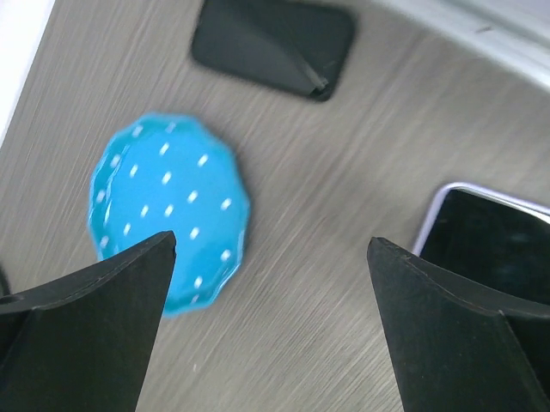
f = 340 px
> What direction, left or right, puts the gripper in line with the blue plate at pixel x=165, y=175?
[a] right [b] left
b
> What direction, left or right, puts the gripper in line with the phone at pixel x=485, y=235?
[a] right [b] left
a
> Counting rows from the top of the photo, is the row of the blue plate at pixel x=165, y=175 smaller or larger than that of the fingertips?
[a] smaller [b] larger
a
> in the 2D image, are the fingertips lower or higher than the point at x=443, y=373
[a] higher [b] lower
a
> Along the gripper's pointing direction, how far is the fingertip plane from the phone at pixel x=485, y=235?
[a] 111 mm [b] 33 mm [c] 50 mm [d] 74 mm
c
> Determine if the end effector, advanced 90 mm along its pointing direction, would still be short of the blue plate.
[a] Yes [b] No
a
